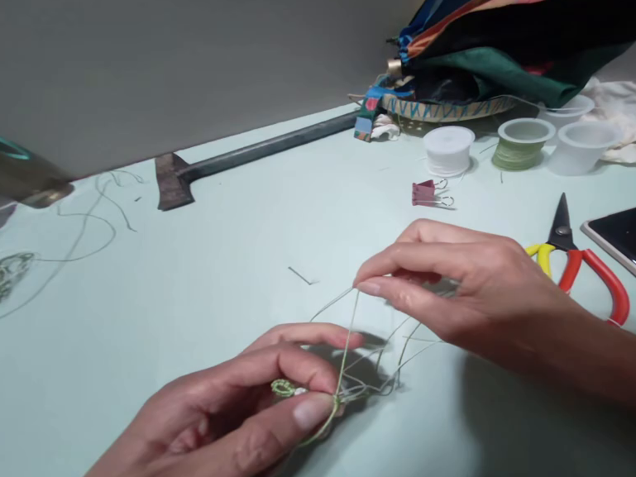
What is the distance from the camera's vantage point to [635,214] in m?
0.151

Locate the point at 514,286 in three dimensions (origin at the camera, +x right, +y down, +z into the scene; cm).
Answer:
(7.7, 2.5, 8.5)

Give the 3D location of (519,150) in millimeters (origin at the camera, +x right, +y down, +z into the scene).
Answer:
(190, -113, 214)

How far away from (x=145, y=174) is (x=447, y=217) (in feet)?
1.418

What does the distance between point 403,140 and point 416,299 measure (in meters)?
0.290

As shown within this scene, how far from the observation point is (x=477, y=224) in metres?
0.207

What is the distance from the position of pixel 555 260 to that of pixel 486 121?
22.7cm

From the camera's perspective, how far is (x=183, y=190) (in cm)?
38.5

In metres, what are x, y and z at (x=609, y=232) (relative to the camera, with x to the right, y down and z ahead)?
(0.225, -0.008, 0.152)

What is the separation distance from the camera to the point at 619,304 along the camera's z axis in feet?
0.410

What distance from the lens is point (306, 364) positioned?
4.74 inches

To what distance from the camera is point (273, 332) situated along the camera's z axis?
0.157 meters

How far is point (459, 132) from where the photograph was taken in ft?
0.754

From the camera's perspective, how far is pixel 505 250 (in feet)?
0.296

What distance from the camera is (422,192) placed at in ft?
0.741

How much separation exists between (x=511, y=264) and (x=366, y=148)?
293mm
